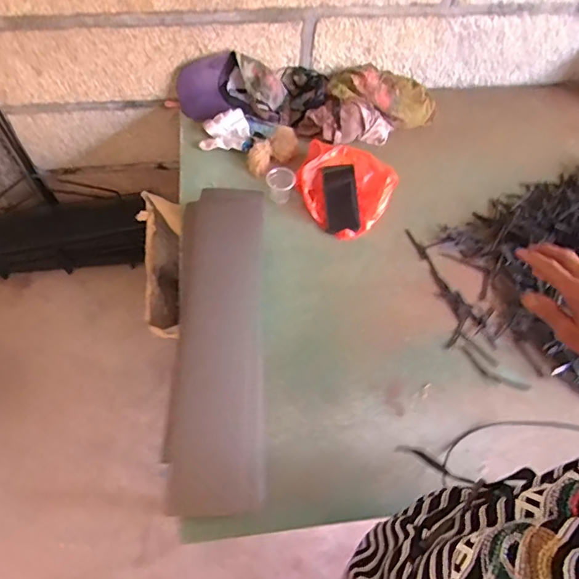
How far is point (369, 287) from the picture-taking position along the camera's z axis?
95.6cm

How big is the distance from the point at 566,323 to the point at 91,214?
1.358 meters

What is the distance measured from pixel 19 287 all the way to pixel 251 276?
0.970 meters

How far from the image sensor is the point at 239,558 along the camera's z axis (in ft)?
3.816

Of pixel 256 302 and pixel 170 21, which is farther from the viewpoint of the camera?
pixel 170 21

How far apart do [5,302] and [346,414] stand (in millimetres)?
1204

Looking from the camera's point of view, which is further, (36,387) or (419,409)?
(36,387)

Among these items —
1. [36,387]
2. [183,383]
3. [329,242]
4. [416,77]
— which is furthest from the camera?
[36,387]

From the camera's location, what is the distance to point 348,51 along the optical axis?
1.084 metres

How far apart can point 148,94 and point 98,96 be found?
12.1cm

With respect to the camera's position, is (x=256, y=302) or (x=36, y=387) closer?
(x=256, y=302)

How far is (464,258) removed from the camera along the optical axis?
99.5cm

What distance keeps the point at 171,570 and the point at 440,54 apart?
1.442 metres

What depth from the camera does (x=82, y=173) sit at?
53.34 inches

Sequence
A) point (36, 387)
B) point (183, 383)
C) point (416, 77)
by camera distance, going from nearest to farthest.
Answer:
point (183, 383), point (416, 77), point (36, 387)

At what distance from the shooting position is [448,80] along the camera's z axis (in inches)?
46.21

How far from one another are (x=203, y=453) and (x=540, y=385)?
0.620 metres

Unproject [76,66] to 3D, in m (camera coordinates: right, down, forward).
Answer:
(-0.500, -0.523, 1.069)

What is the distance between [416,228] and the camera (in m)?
1.001

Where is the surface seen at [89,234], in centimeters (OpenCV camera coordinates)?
(-63.9, -17.6, 145.9)

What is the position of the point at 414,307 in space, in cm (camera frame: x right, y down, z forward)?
(25.8, 3.7, 94.0)

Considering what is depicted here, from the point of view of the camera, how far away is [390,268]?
0.979 meters

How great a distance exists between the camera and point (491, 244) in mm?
977
